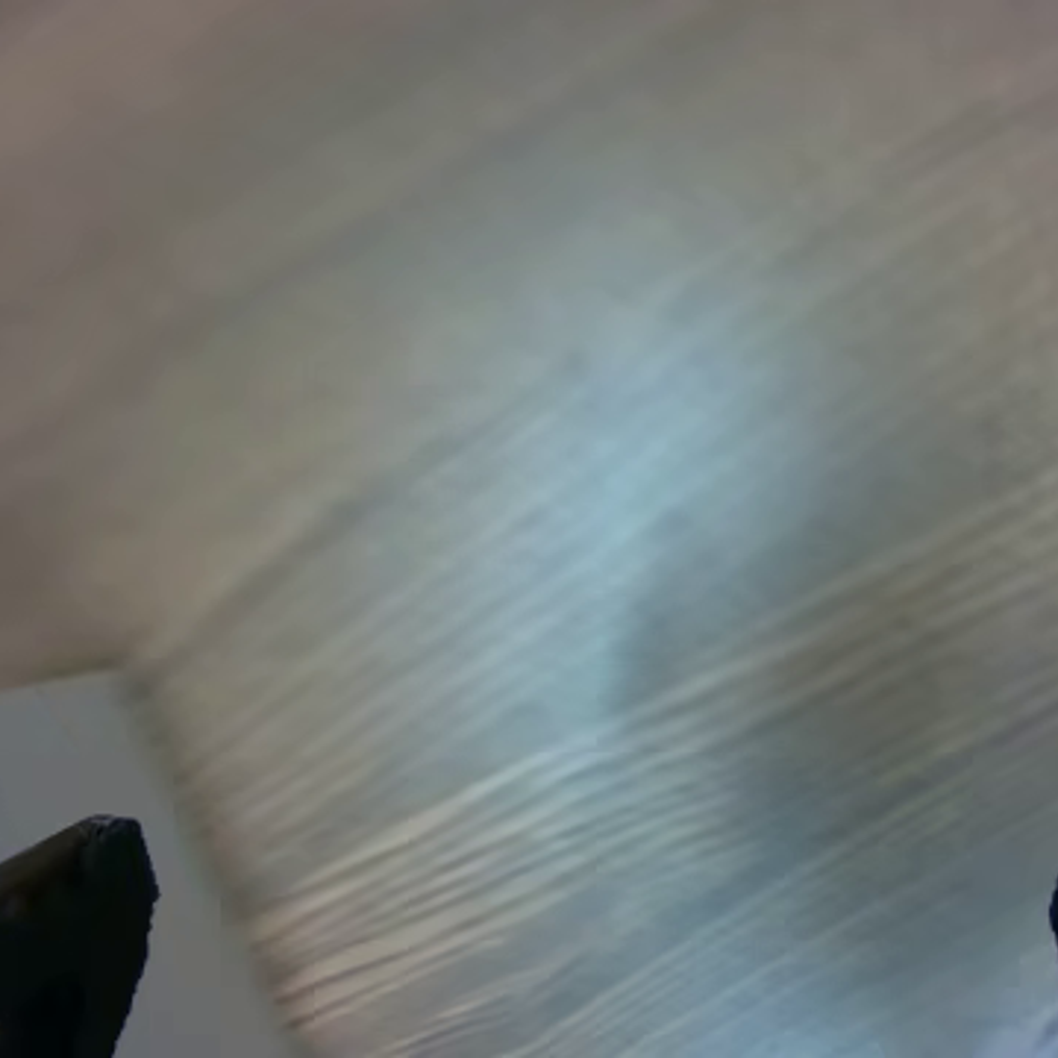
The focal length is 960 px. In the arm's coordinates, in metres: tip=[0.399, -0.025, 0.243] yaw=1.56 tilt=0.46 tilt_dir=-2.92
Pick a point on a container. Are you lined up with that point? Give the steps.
Container: at (13, 780)
Where the gripper would land: (670, 635)
Gap right in the picture: about -0.210 m
Gap up in the picture: about -0.044 m
Picture right, in the arm's axes = (cos(yaw), sin(yaw)) = (cos(1.56), sin(1.56)) = (0.011, 1.000)
Picture up, in the arm's axes = (-sin(yaw), cos(yaw)) = (-1.000, 0.011)
Move = gap right * picture right + gap up * picture up = -0.210 * (0.011, 1.000) + (-0.044) * (-1.000, 0.011) = (0.042, -0.210) m
Goal = tip + move = (0.399, -0.025) + (0.042, -0.210) = (0.441, -0.235) m
Distance to move = sqrt(0.042^2 + (-0.210)^2) = 0.214 m
Lined up (within 0.02 m)? 0.214 >= 0.02, so no
